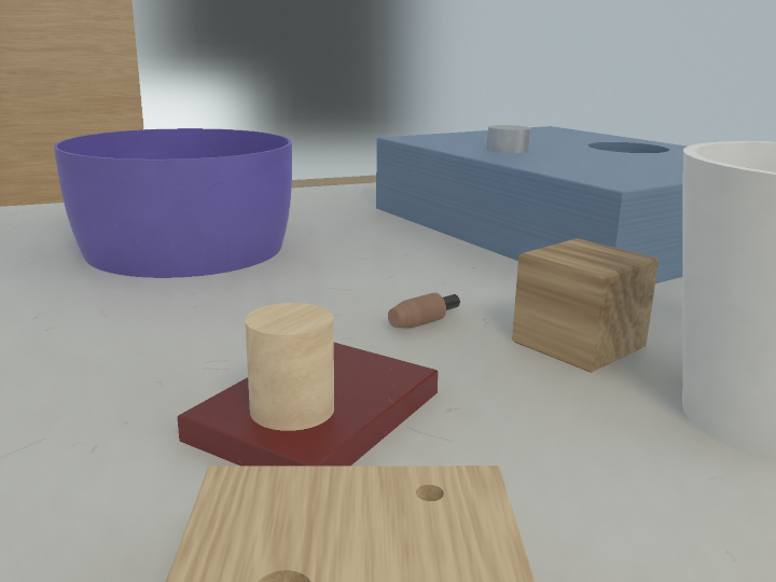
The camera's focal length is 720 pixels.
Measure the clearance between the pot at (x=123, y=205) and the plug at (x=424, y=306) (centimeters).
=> 9.5
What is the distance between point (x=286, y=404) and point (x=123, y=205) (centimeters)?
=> 16.8
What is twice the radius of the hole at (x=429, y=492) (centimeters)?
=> 0.5
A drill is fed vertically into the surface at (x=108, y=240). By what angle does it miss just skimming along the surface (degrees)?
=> 10
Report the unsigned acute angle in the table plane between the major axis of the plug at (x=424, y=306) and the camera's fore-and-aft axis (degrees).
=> 51
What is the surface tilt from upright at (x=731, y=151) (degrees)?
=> 9
